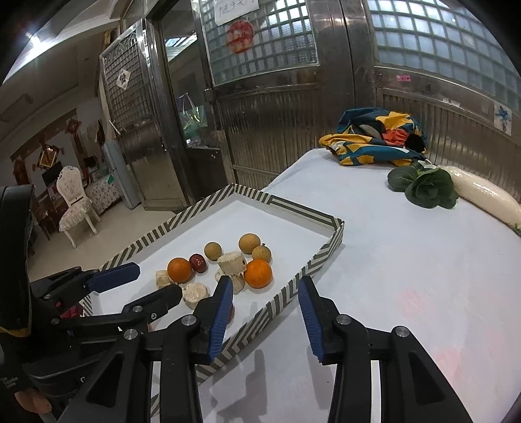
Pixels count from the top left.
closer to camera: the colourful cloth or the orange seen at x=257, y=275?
It looks like the orange is nearer.
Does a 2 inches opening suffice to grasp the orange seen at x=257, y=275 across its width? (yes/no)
yes
